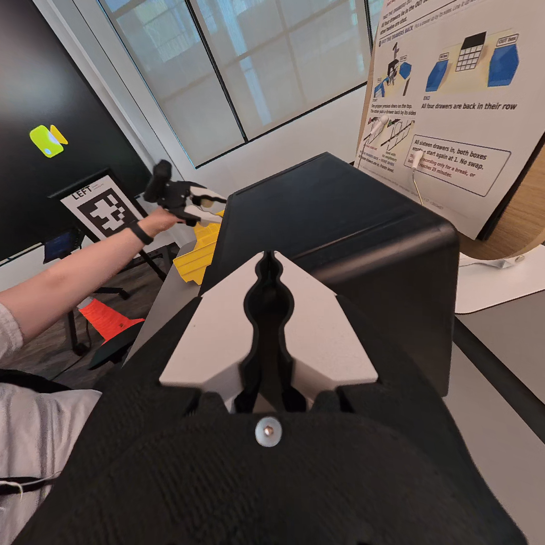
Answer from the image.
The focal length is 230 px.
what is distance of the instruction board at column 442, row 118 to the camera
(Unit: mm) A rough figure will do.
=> Somewhere near 227mm.
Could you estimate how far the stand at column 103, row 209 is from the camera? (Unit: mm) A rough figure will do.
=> Estimated at 919mm.
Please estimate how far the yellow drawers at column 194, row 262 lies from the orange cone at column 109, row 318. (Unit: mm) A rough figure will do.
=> Just about 1721mm.
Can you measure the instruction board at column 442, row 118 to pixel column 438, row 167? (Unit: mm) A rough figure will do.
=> Around 46mm, point to point.
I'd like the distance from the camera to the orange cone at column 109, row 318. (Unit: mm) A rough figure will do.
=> 1825mm.
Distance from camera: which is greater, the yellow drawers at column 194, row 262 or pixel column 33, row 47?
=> Pixel column 33, row 47 sits farther back.
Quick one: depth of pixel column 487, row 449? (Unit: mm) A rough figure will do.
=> It's 200mm away.
